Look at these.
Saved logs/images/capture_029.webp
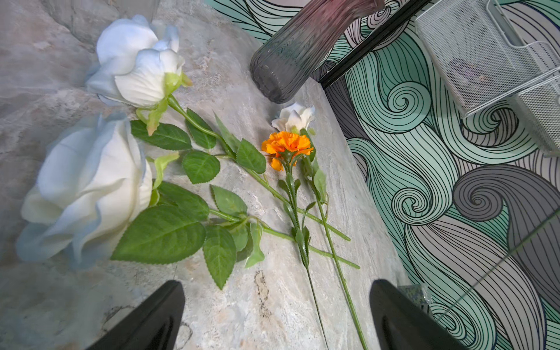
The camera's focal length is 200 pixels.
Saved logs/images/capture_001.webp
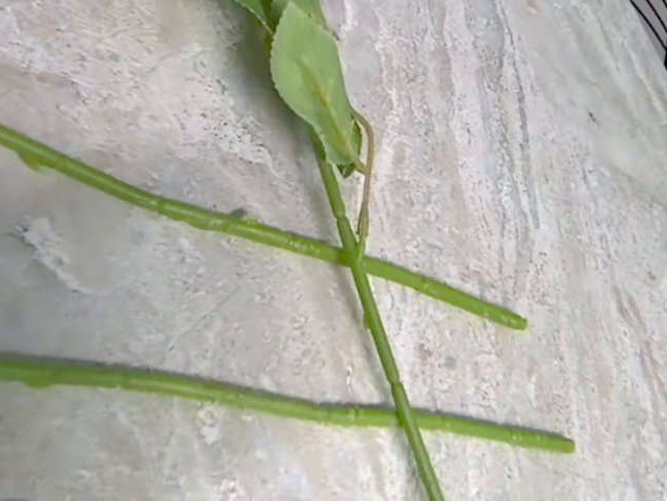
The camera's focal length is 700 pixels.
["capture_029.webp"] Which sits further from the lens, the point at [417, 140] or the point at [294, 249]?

The point at [417, 140] lies farther out.

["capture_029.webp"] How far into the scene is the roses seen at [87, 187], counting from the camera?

The camera is 4 inches from the roses seen at [87, 187].

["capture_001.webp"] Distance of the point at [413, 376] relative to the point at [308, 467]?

Roughly 2 inches.

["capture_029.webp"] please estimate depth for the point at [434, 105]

Approximately 22 inches.

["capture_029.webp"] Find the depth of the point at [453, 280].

The camera is 22 inches from the point at [453, 280].

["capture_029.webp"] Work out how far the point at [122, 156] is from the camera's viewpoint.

4 inches.

